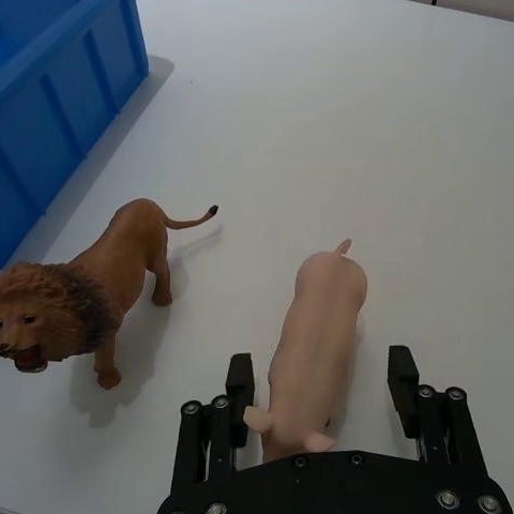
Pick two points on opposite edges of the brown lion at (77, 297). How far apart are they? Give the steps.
Real size ≈ 7.8 cm
Edges: (29, 372), (142, 198)
Size in the image = √((142 − 29)² + (372 − 198)²) = 207 px
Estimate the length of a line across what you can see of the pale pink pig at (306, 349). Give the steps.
Real size ≈ 2.9 cm
Edges: (279, 342), (351, 362)
Size in the image = √((351 − 279)² + (362 − 342)²) = 75 px
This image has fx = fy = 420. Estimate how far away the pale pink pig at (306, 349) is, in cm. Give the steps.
Depth = focal length × real size / size in the image = 420 × 2.9 / 75 = 16.2 cm
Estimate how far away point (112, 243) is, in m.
0.164
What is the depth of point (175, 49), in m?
0.338
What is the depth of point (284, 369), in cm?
14.8
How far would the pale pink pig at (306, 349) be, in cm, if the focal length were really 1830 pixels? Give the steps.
Depth = focal length × real size / size in the image = 1830 × 2.9 / 75 = 70.8 cm
